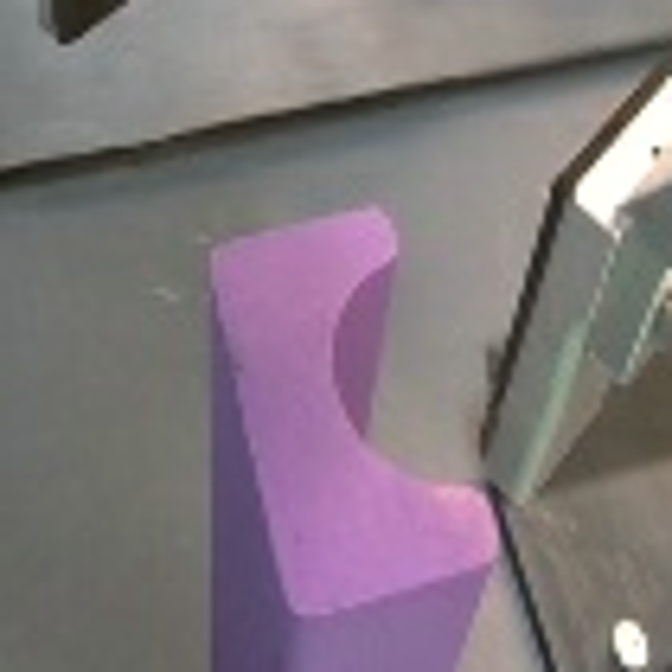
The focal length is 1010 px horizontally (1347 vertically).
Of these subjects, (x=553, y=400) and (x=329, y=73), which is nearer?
(x=553, y=400)

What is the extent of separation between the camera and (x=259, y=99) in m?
0.405

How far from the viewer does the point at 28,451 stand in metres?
0.335

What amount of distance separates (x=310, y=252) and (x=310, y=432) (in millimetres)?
30

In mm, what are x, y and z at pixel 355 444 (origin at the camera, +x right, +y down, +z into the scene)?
(3, 14, 169)

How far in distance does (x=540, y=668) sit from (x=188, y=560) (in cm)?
11.4

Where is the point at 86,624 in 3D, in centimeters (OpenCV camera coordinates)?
(-7.9, 6.8, 30.9)

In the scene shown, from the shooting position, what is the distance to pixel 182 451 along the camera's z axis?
1.122 feet

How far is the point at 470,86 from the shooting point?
43.8cm

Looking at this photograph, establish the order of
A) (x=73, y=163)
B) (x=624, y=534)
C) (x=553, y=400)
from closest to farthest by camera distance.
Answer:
(x=553, y=400) < (x=624, y=534) < (x=73, y=163)

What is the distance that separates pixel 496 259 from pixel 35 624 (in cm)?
20.1

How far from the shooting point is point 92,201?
391mm

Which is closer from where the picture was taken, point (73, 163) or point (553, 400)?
point (553, 400)

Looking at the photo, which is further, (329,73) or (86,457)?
(329,73)

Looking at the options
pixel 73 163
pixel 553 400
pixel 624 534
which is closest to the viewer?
pixel 553 400

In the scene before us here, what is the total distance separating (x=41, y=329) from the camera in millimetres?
360

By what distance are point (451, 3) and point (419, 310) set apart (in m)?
0.105

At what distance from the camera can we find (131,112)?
393 millimetres

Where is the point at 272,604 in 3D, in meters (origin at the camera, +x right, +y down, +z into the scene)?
(-0.011, 0.035, 0.171)

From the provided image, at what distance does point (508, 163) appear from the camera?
42.1 centimetres

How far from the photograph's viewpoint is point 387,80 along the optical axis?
41.8 centimetres

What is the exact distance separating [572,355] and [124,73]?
0.295 metres

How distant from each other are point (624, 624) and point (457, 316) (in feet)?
0.343
